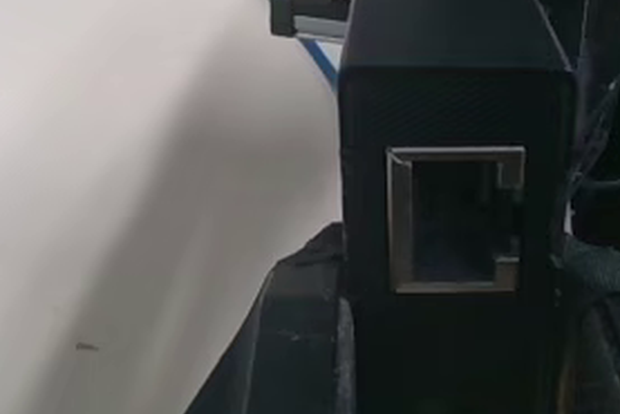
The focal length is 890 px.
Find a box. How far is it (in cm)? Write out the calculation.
Position in the image: (453, 184)
Opposite edges: (345, 256), (556, 256)
Span in pixels = 556 − 345 = 211 px
Real span ≈ 1.9 cm
Depth = focal length × real span / span in pixels = 890 × 1.9 / 211 = 8.0 cm
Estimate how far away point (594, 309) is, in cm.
7.7
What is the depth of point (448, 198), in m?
0.081
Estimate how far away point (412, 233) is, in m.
0.082
